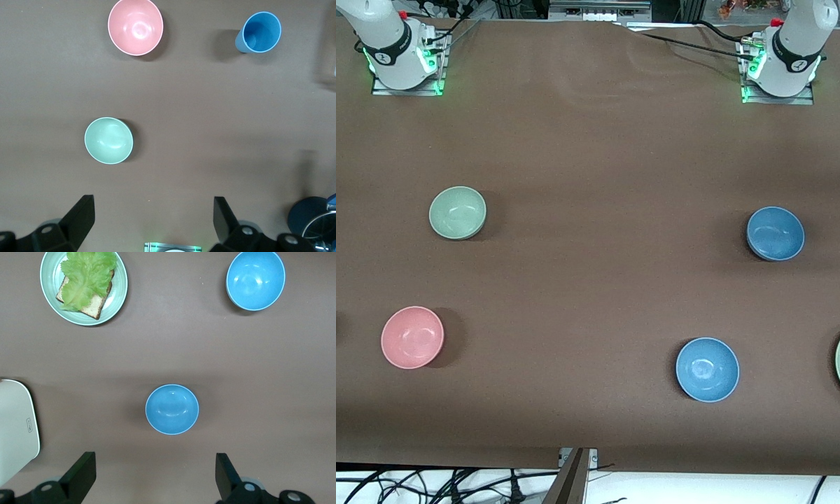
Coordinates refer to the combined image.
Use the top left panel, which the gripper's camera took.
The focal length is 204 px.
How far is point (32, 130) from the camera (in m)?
0.615
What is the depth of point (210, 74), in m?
0.560
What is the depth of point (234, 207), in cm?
64.8
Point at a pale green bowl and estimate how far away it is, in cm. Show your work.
Position in the image: (109, 140)
Edge pixels: (84, 140), (133, 140)
Size in pixels = 133 - 84 = 49 px
Real size ≈ 13.5 cm
Distance from the camera = focal length · real size / size in pixels = 204 · 13.5 / 49 = 56.2 cm
